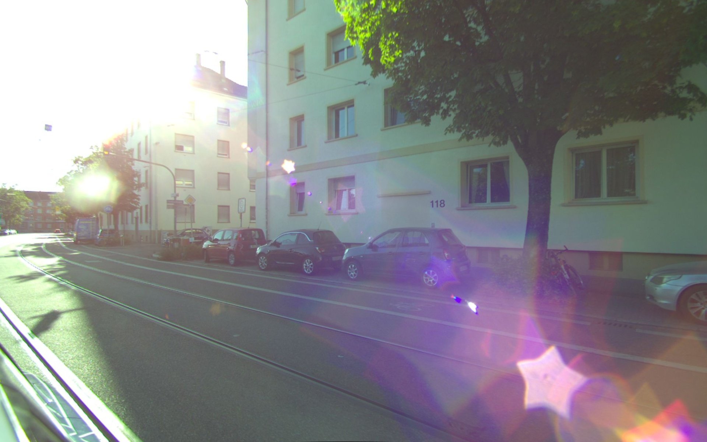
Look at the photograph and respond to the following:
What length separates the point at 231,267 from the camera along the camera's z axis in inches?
570

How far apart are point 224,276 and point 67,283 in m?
4.03

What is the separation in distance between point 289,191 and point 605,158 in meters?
12.7

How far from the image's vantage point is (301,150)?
1742cm

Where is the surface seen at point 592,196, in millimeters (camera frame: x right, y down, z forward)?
(6688, -632, 10054)

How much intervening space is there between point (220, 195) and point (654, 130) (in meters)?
33.9

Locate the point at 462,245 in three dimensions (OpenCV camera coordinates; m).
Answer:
(2.98, 0.66, 9.57)

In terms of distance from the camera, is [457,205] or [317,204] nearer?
[457,205]

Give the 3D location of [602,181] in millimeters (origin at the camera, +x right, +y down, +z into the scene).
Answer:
(6968, -1015, 10054)

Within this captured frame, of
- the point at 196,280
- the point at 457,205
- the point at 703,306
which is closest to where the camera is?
the point at 703,306

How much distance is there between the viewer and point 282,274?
1226 cm

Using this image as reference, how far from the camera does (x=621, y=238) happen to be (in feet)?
30.8

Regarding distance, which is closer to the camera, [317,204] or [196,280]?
[196,280]

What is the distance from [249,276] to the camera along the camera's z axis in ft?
38.7

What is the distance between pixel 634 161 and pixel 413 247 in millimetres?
6186

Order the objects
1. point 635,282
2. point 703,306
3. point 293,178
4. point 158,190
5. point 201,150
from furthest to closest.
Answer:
point 201,150
point 158,190
point 293,178
point 635,282
point 703,306

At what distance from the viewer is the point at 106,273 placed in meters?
12.6

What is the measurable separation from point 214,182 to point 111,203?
878cm

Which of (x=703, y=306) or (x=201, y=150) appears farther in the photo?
(x=201, y=150)

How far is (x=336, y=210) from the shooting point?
645 inches

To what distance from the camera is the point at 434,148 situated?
1278 centimetres

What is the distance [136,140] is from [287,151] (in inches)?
1126

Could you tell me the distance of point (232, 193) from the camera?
37017 mm
